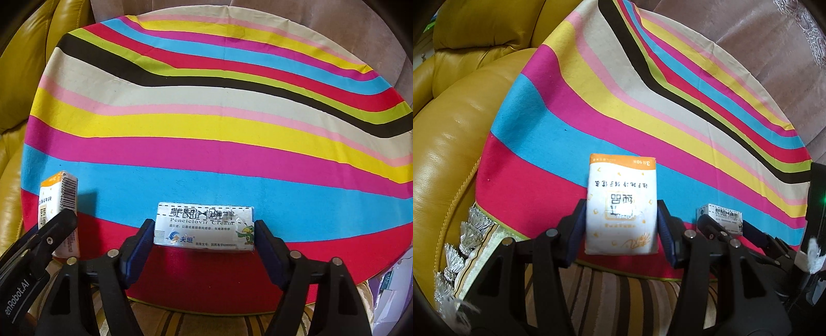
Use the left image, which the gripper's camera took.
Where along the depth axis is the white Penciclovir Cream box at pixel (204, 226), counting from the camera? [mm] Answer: 108
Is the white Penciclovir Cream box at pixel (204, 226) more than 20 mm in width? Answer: Yes
